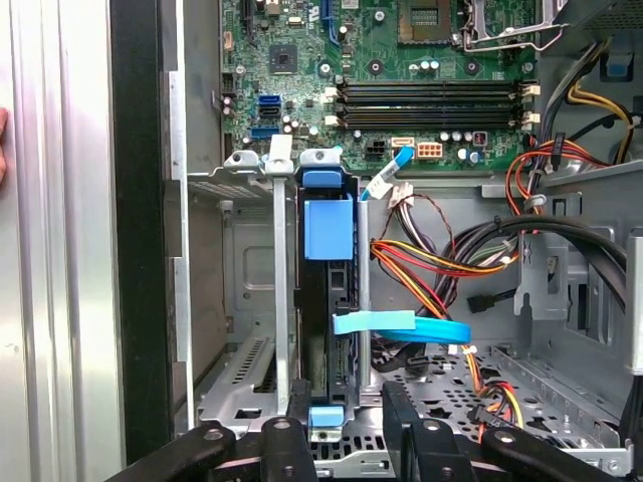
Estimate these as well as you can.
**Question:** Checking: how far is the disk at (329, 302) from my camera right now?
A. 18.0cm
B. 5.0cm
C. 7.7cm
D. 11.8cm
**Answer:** A. 18.0cm

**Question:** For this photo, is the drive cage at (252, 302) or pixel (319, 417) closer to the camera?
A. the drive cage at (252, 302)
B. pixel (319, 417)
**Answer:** B. pixel (319, 417)

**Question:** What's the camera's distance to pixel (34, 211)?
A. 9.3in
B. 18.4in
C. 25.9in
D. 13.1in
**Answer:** D. 13.1in

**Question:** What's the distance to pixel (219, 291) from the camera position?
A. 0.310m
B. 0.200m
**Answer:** A. 0.310m

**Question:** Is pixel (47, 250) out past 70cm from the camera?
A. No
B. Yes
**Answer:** A. No

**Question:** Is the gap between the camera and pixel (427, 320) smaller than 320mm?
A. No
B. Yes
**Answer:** B. Yes

